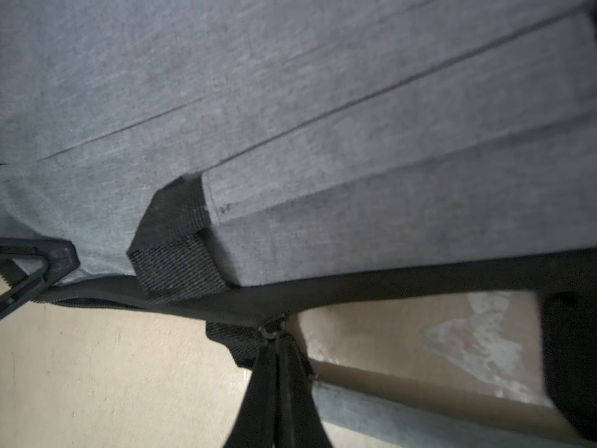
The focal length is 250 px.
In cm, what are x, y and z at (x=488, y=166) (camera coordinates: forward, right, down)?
(7.3, 5.1, -1.4)

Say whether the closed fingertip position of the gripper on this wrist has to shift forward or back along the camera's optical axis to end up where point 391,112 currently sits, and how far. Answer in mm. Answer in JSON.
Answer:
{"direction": "back", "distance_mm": 22}

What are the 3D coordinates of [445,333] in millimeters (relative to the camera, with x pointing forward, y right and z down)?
(106, 58, 41)

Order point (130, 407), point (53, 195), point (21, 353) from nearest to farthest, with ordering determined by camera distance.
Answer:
1. point (53, 195)
2. point (130, 407)
3. point (21, 353)

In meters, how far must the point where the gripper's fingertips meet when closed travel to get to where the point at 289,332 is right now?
0.031

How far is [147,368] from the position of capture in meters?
0.159

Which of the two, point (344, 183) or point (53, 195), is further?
point (53, 195)

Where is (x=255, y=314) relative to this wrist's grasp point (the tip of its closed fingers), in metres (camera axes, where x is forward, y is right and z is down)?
(0.005, -0.010, -0.016)

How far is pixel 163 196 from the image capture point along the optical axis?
0.320 feet

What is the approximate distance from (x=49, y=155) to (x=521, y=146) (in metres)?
0.192

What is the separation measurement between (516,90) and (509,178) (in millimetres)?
20

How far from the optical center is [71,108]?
4.36 inches

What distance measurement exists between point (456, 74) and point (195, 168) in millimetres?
86

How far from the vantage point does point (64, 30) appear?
0.113 m

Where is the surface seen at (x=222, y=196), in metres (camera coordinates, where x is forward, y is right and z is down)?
(0.087, -0.027, -0.009)

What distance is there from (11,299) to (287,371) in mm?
150

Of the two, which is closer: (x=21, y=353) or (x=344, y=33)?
(x=344, y=33)

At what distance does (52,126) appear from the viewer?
0.117 meters

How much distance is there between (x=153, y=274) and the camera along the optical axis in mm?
99

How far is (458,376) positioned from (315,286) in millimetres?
65

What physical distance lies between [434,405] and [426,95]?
0.109 m

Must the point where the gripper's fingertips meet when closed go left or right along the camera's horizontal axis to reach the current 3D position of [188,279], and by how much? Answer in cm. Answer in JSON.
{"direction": "left", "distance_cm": 3.8}

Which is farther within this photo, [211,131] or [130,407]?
[130,407]

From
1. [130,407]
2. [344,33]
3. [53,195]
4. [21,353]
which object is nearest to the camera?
[344,33]

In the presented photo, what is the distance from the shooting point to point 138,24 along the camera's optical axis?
100 millimetres

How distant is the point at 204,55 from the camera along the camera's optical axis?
8.9 centimetres

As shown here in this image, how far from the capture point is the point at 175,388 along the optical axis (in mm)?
151
